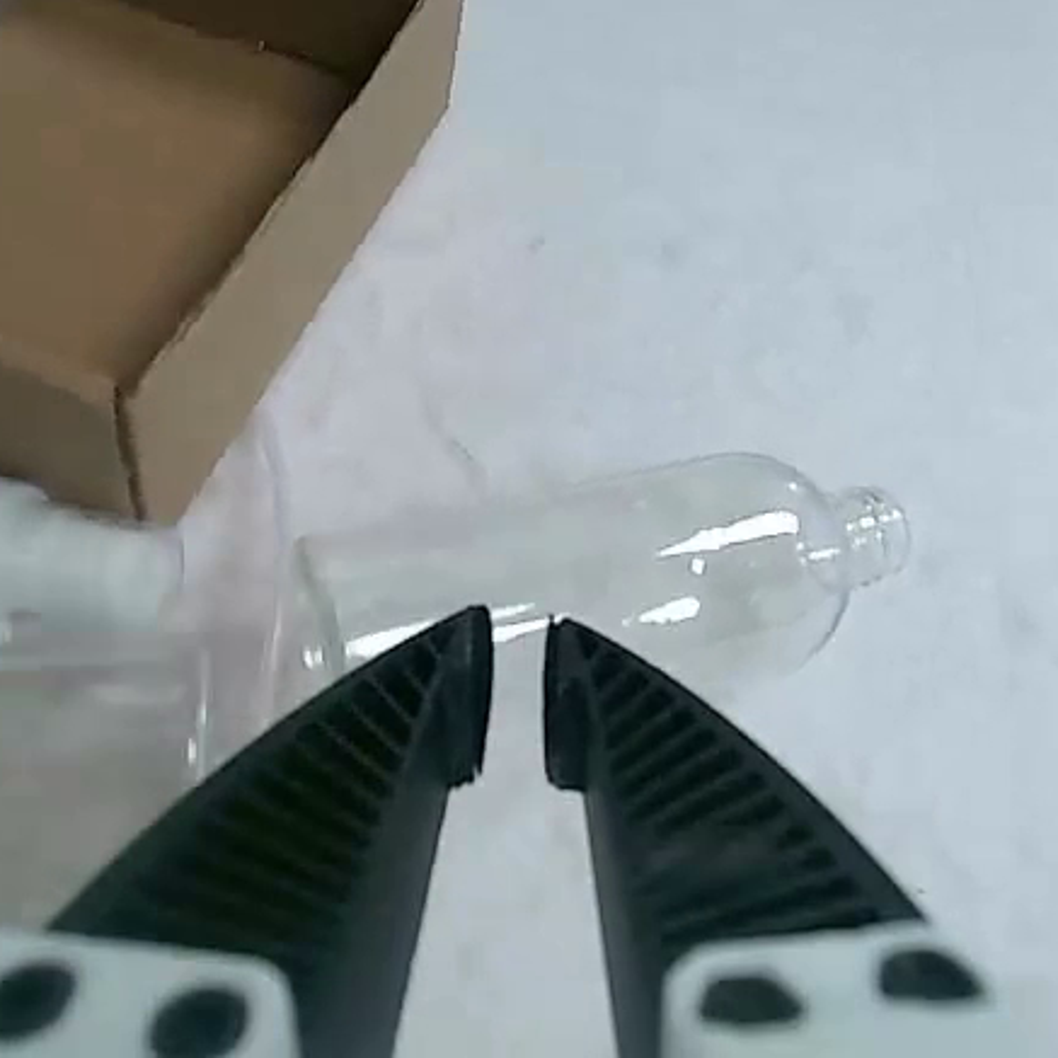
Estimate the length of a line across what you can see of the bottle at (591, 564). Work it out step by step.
Physical size ≈ 13.0 cm
Edge pixels: (296, 574), (905, 555)
Apparent size = √((905 − 296)² + (574 − 555)²) = 609 px
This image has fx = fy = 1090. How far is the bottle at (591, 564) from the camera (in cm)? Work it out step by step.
Distance from the camera = focal length × physical size ÷ apparent size = 1090 × 13.0 ÷ 609 = 23.3 cm
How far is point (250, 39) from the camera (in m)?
0.28
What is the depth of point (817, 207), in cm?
30.2
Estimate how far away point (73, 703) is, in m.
0.18
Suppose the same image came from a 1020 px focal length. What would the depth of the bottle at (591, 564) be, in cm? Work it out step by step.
Distance from the camera = focal length × physical size ÷ apparent size = 1020 × 13.0 ÷ 609 = 21.8 cm
